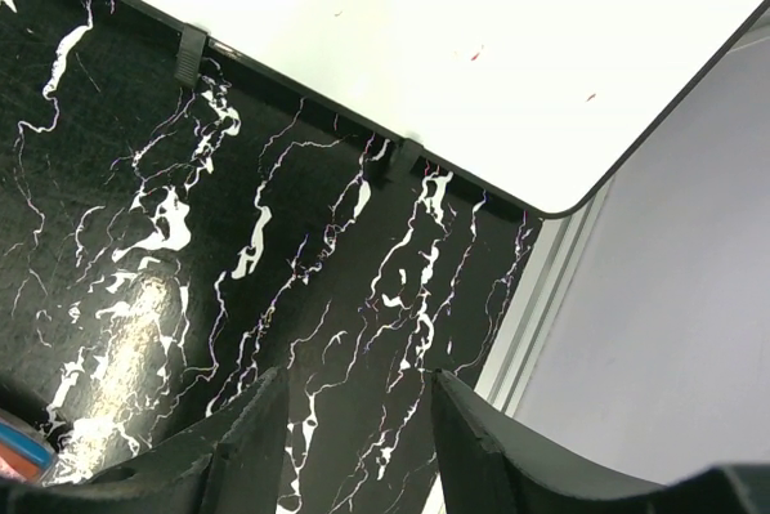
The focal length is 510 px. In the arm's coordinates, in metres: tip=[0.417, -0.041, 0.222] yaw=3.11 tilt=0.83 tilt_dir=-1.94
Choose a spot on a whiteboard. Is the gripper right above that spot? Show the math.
Whiteboard: pixel (531, 95)
Spot straight below the gripper: (258, 314)
Gap right in the picture ≈ 0.165 m
Gap up in the picture ≈ 0.139 m
Picture right, in the arm's axes = (cos(yaw), sin(yaw)) = (cos(3.11), sin(3.11)) = (-1.000, 0.032)
Picture up, in the arm's axes = (-sin(yaw), cos(yaw)) = (-0.032, -1.000)
Move = gap right × picture right + gap up × picture up = 0.165 × (-1.000, 0.032) + 0.139 × (-0.032, -1.000) = (-0.169, -0.134) m
New position = tip + move = (0.417, -0.041) + (-0.169, -0.134) = (0.248, -0.175) m
Length of the move = √((-0.169)² + (-0.134)²) = 0.216 m
Lined up (within 0.02 m)? 0.216 ≥ 0.02, so no
